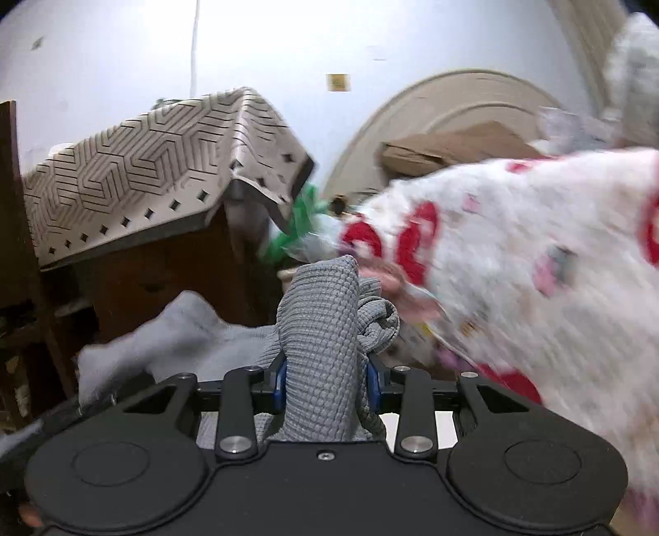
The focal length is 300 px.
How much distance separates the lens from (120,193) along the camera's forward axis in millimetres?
427

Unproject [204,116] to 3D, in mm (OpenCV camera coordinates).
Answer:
(-189, -269, 406)

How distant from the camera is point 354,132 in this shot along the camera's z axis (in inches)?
42.38

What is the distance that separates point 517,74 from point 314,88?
3.356 feet

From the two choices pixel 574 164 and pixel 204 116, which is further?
pixel 204 116

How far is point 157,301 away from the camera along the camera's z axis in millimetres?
551

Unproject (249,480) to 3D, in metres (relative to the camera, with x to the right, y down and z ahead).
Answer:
(-0.014, 0.036, 0.048)

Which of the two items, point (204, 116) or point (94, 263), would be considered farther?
point (94, 263)

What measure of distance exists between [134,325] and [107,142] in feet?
1.211

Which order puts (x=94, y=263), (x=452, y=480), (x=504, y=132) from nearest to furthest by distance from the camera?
(x=452, y=480) → (x=94, y=263) → (x=504, y=132)

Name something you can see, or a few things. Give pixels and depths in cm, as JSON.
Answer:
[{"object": "beige patterned cloth", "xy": [136, 177], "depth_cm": 42.3}, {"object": "curved bed headboard", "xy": [453, 111], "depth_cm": 102.6}, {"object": "brown wooden cabinet", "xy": [165, 272], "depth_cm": 53.5}]

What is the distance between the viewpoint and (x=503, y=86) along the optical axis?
98.8 cm

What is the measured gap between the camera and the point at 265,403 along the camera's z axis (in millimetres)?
88

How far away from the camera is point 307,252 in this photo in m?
0.834

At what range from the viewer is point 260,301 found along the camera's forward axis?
2.268 ft

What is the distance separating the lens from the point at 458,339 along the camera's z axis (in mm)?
580

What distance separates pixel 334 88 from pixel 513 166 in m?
0.871

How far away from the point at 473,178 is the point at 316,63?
2.894 ft
